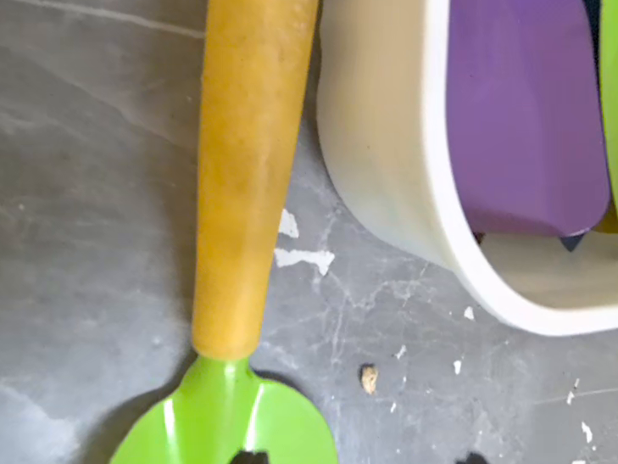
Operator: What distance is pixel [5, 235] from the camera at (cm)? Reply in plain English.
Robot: Along the camera's viewing axis, pixel [5, 235] is 13.1 centimeters out.
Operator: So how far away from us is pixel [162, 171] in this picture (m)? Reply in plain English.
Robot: The range from the camera to pixel [162, 171] is 0.145 meters.
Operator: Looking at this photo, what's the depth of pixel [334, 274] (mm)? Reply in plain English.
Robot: Pixel [334, 274] lies at roughly 175 millimeters from the camera.
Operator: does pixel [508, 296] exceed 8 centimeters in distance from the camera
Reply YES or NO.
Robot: YES.
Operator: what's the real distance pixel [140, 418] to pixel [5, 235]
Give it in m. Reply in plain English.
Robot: Measured in 3D, the distance from pixel [140, 418] to pixel [5, 235] is 0.052 meters.
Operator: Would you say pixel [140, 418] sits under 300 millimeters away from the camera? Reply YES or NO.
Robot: YES.
